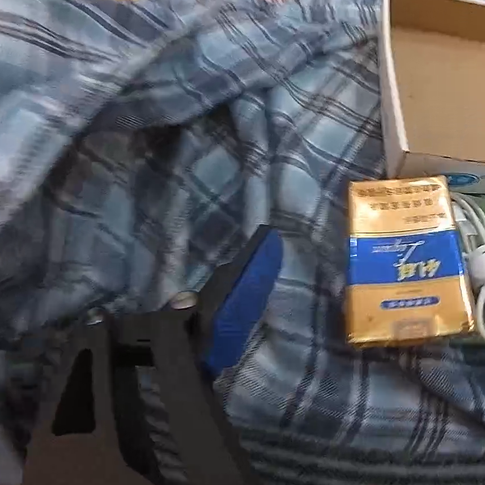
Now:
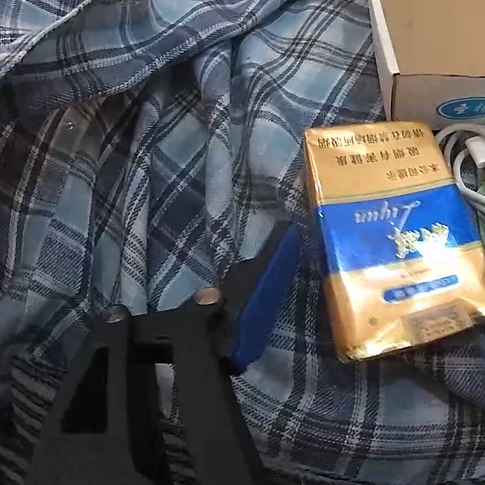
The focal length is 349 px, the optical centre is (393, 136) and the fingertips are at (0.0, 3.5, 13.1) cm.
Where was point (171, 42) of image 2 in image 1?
[218, 83]
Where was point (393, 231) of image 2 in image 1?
[399, 261]
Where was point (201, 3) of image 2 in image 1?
[238, 46]
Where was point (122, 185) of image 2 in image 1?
[158, 199]
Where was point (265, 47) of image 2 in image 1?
[291, 99]
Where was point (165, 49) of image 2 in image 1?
[212, 89]
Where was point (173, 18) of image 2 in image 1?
[214, 57]
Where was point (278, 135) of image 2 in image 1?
[303, 179]
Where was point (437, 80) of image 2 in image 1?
[433, 158]
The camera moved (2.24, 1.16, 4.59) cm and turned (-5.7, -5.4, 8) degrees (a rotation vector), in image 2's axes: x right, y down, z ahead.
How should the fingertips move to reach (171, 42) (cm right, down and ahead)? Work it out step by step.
Match in image 1: (218, 83)
Lens distortion: too large to triangulate
Depth by eye ≈ 14.9 cm
Right of the camera ≈ -11.4 cm
Down from the camera ≈ -4.8 cm
From the fingertips = (right, down, depth) − fingertips = (-11.4, -4.8, 14.9) − (0.0, 3.5, 13.1) = (-11.4, -8.3, 1.8) cm
Is that point where the fingertips would close? no
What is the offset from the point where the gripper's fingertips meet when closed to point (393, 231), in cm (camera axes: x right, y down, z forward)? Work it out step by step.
Match in image 1: (399, 261)
Lens distortion: small
With the camera's turn undone = (399, 261) rotated by (5.7, 5.4, -8) degrees = (446, 220)
Parallax in x = 446 − 393 = 53 px
Pixels from centre = 446 − 393 = 53 px
Depth = (focal length × move right − pixels from centre × move ahead) / parallax = (349 × 2.24 − 53 × 4.59) / 53 = (781.76 − 243.27) / 53 = 538.49 / 53 = 10.2 cm
Right of the camera = (x − centre x) × depth / focal length = (393 − 393) × 10.2 / 349 = 0.0 cm
Down from the camera = (y − centre y) × depth / focal length = (231 − 136) × 10.2 / 349 = 2.8 cm
From the fingertips = (right, down, depth) − fingertips = (0.0, 2.8, 10.2) − (0.0, 3.5, 13.1) = (0.0, -0.7, -2.9) cm
Is that point where the fingertips would close? maybe
